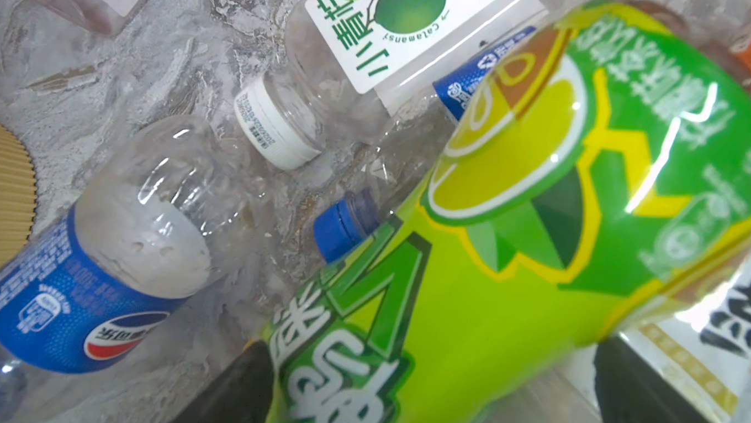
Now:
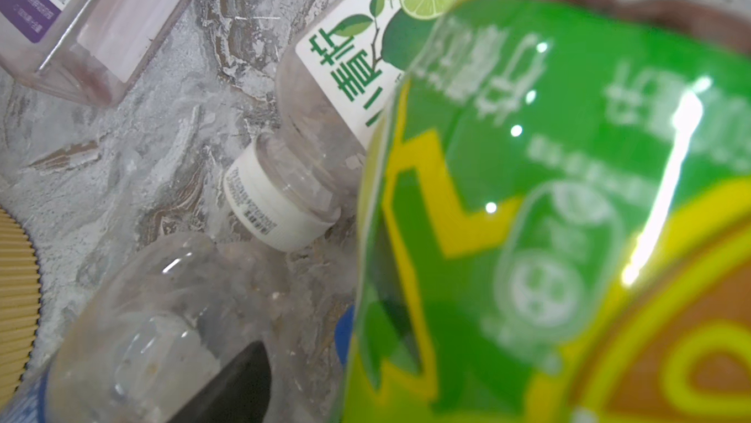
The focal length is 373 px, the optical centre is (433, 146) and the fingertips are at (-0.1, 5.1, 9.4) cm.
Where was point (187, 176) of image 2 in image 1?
[180, 96]
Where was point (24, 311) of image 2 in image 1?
[22, 207]
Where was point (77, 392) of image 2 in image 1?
[101, 218]
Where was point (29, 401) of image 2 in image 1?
[59, 227]
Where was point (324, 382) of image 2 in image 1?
[295, 256]
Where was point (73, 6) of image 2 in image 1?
out of view
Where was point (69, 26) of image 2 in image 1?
out of view
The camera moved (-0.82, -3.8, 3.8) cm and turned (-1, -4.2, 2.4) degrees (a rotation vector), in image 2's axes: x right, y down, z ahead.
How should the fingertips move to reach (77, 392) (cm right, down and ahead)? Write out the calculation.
Match in image 1: (101, 218)
Lens distortion: small
With the camera's turn undone = (101, 218) rotated by (1, 4.2, -2.4) degrees = (151, 220)
Parallax in y = 220 - 392 = -172 px
Pixels from centre = 220 - 146 = 74 px
Depth = (focal length · move down - pixels from centre · move ahead) / parallax = (373 · (-3.8) - 74 · 3.8) / (-172) = (-1417.4 - 281.2) / (-172) = -1698.6 / (-172) = 9.9 cm
Right of the camera ≈ -9.5 cm
Down from the camera ≈ 6.1 cm
Offset = (right, down, depth) - fingertips = (-9.5, 6.1, 9.9) - (-0.1, 5.1, 9.4) = (-9.4, 1.0, 0.5) cm
Would closing now pinch that exact spot? no
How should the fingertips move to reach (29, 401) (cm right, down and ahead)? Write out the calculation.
Match in image 1: (59, 227)
Lens distortion: small
With the camera's turn undone = (59, 227) rotated by (1, 4.2, -2.4) degrees = (115, 229)
Parallax in y = 229 - 401 = -172 px
Pixels from centre = 229 - 146 = 83 px
Depth = (focal length · move down - pixels from centre · move ahead) / parallax = (373 · (-3.8) - 83 · 3.8) / (-172) = (-1417.4 - 315.4) / (-172) = -1732.8 / (-172) = 10.1 cm
Right of the camera ≈ -11.0 cm
Down from the camera ≈ 6.5 cm
Offset = (right, down, depth) - fingertips = (-11.0, 6.5, 10.1) - (-0.1, 5.1, 9.4) = (-10.9, 1.4, 0.7) cm
Would closing now pinch that exact spot? no
